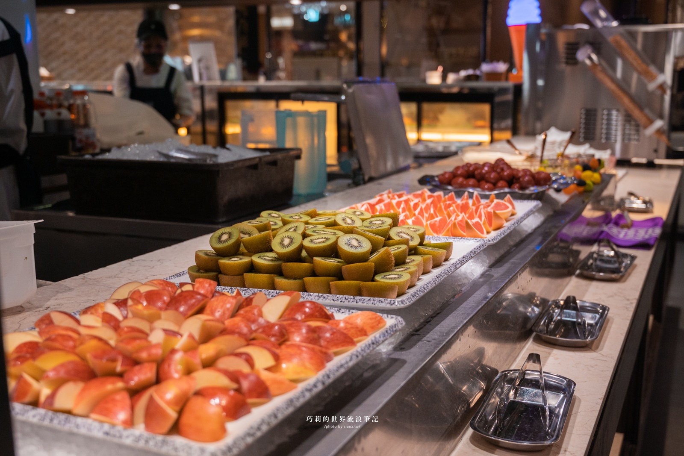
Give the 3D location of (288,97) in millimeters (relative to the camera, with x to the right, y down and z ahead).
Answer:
(-498, -1214, 6051)

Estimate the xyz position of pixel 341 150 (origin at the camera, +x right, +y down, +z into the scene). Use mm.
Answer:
(-6, -723, 6055)

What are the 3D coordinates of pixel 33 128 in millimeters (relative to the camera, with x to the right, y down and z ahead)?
(-1967, -632, 4156)

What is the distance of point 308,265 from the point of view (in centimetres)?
118

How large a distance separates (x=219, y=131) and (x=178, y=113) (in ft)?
4.51

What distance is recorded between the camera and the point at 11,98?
10.3 feet

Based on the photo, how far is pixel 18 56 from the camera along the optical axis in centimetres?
315

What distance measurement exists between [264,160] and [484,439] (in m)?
1.30

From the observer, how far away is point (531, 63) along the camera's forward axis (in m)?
4.70

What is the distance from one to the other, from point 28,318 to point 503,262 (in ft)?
3.63

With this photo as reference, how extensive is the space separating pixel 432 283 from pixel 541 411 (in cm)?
35

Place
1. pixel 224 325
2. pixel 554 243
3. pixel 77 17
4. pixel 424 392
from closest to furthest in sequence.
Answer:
pixel 224 325, pixel 424 392, pixel 554 243, pixel 77 17

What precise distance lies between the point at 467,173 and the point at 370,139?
590 mm

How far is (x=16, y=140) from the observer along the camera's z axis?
3223 mm

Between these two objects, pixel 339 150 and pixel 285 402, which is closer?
pixel 285 402

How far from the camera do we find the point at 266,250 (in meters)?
1.29

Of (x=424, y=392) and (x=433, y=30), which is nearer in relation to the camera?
(x=424, y=392)

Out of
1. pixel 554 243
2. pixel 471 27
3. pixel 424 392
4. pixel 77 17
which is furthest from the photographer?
pixel 77 17

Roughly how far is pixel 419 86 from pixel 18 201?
3285mm

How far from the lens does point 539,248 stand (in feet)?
6.03

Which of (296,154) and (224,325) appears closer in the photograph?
(224,325)

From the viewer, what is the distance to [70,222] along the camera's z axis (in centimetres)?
226

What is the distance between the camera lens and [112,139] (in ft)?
11.9
